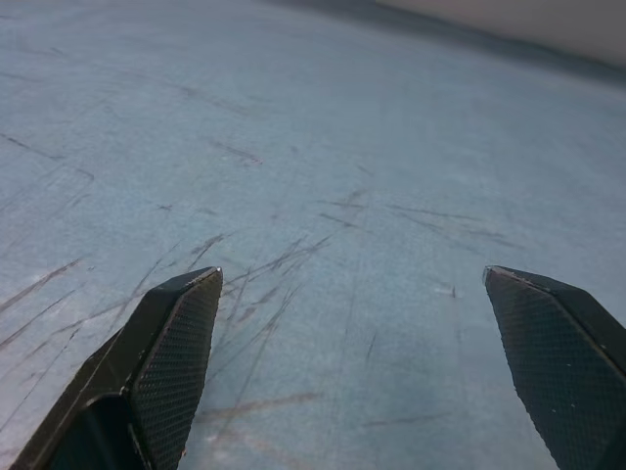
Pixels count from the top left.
Question: Determine the distance from pixel (382, 115) to pixel (398, 226). (in meters) Round it.
Answer: 0.12 m

Question: depth from camera for pixel (382, 115)
(in meters) Round it.
Answer: 0.26 m

Question: Between pixel (603, 400) and pixel (331, 203), how far is it, in meters? Round it.
Answer: 0.13 m

Question: What's the camera depth reading for pixel (256, 200), in meters? Round it.
Answer: 0.17 m

